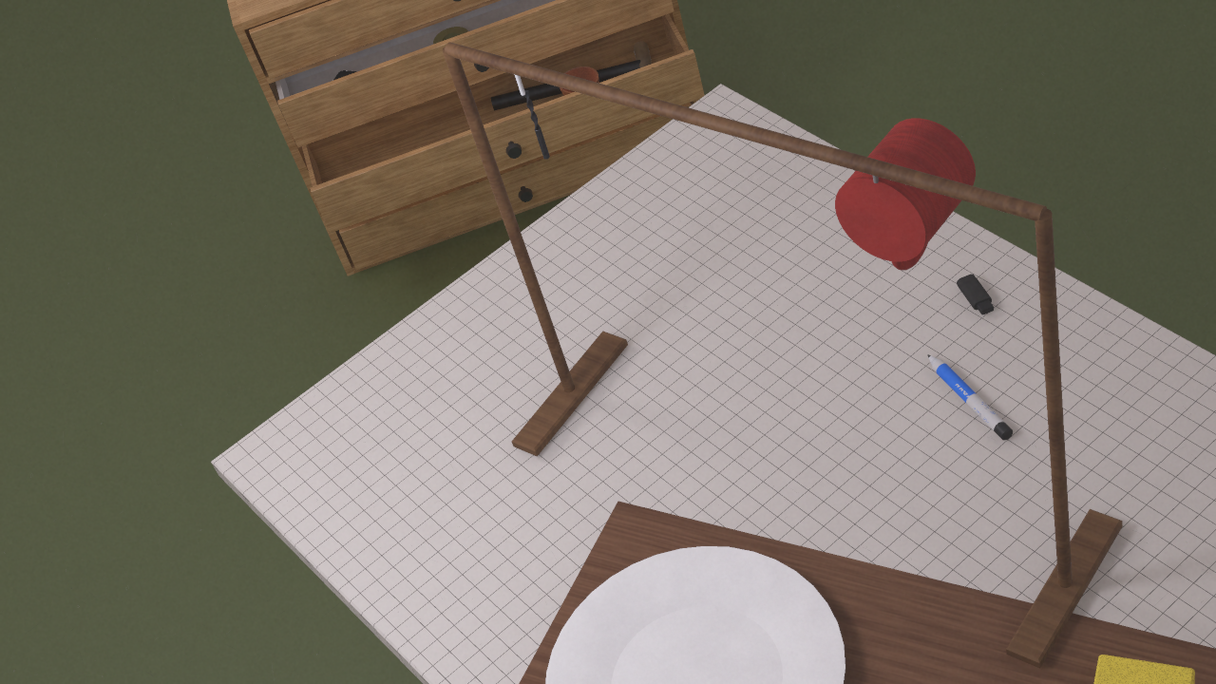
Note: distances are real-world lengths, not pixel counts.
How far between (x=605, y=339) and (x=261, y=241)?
6.072ft

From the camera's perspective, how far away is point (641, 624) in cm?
158.3

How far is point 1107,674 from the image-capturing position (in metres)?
1.413

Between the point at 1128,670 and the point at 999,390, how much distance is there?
34.7 centimetres

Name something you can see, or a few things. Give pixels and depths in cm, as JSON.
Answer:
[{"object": "mug", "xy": [902, 207], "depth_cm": 128.3}, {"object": "marker", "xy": [971, 398], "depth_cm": 166.7}]

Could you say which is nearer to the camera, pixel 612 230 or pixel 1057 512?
pixel 1057 512

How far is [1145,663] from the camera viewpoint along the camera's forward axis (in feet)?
4.633

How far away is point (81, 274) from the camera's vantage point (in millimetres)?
3586

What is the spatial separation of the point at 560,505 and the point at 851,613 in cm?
30.9

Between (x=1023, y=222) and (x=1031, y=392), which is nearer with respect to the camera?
(x=1031, y=392)

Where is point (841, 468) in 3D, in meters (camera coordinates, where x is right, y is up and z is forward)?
(0.216, -0.118, 1.661)

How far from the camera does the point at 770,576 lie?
1575 mm

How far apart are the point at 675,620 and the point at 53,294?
7.616ft

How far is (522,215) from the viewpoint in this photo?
341.5 centimetres

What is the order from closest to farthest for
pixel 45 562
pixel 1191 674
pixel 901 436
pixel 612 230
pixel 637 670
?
pixel 1191 674
pixel 637 670
pixel 901 436
pixel 612 230
pixel 45 562

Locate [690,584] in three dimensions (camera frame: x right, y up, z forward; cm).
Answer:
(7.3, -21.6, 159.4)

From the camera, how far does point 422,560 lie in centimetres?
169.6

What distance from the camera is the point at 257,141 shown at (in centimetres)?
375.8
